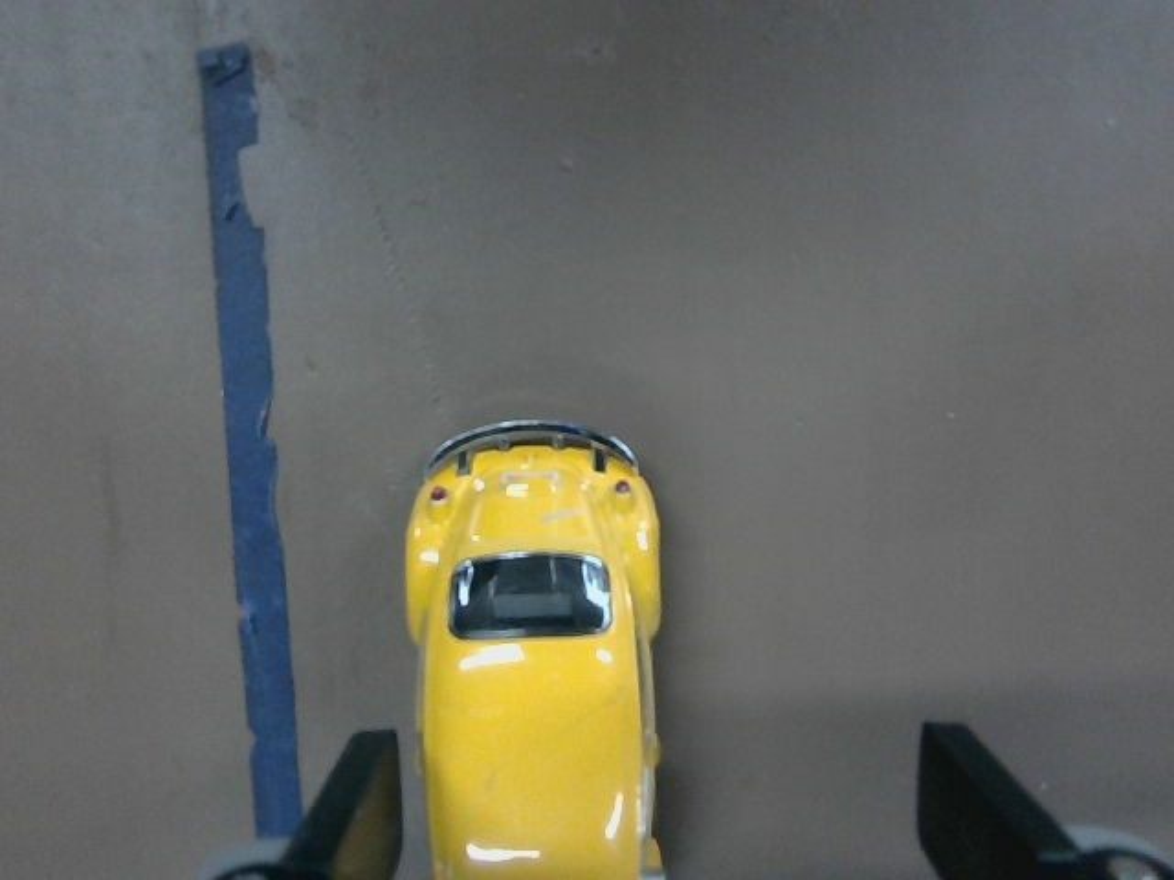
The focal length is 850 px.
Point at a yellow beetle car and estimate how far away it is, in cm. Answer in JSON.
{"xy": [532, 558], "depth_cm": 14.6}
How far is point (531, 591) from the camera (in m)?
0.143
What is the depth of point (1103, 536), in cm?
18.2
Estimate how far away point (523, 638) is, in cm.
14.0
